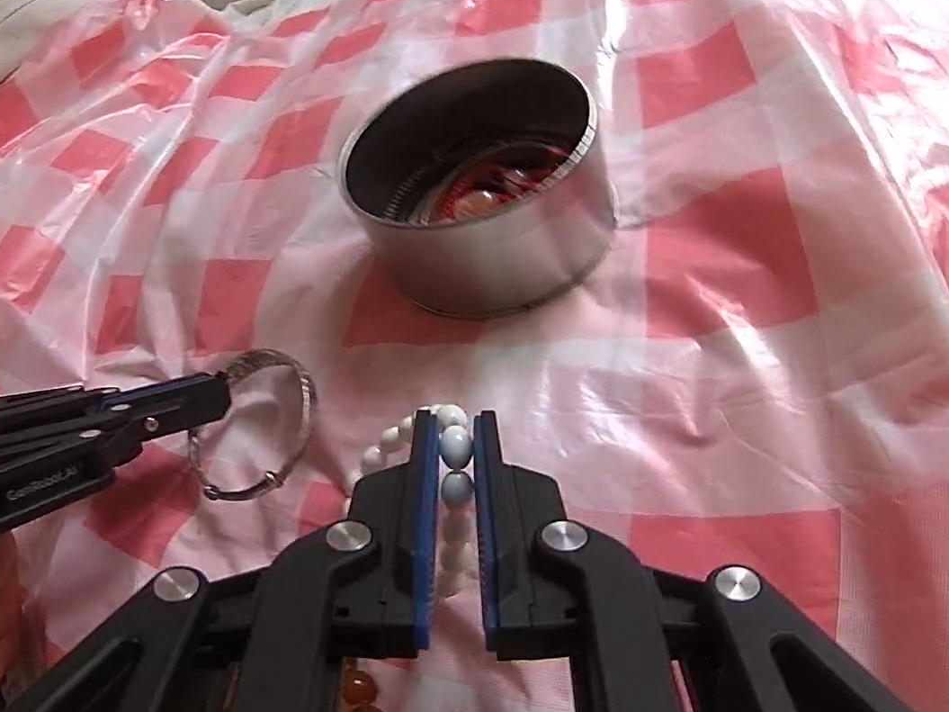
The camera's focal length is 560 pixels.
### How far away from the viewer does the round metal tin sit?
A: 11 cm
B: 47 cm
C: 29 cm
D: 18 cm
D

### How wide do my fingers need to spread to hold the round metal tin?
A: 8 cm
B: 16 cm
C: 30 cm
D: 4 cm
A

